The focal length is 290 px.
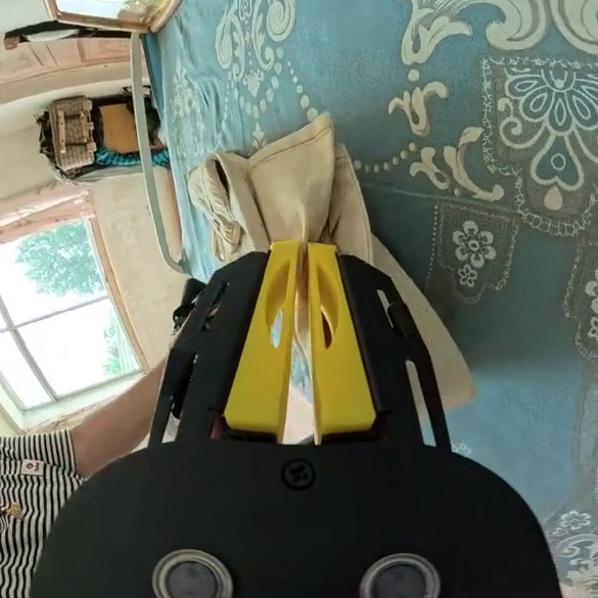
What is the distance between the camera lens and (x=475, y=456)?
0.251 metres

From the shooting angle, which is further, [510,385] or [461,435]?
[461,435]

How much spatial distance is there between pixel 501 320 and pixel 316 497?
0.208m

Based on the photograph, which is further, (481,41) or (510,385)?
(510,385)

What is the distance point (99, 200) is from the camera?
89.03 inches

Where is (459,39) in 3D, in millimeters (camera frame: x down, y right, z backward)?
(-169, 110, -121)

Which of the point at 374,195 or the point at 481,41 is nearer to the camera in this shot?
the point at 481,41

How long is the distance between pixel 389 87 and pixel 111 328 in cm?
387.8

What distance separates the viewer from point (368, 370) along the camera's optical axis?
0.242ft

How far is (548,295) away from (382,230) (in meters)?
0.153

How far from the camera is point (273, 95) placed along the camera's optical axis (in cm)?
29.8

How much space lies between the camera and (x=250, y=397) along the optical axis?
69mm

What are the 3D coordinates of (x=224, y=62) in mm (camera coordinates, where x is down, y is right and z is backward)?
(-379, -126, -354)

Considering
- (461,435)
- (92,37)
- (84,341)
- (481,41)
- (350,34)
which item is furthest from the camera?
(84,341)

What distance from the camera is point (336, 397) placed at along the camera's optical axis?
6.9 centimetres

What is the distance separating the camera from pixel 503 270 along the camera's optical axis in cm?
17.5

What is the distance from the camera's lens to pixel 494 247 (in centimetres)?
17.5

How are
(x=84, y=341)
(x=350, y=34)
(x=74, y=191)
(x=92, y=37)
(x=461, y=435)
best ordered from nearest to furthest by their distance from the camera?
(x=350, y=34), (x=461, y=435), (x=92, y=37), (x=74, y=191), (x=84, y=341)

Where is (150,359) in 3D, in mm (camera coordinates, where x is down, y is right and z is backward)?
(836, -1929, -3460)

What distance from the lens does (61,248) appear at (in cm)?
240.7

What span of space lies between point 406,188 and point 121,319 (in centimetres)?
360.6

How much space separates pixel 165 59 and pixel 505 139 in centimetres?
84.7

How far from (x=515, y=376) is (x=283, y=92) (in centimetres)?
37.8
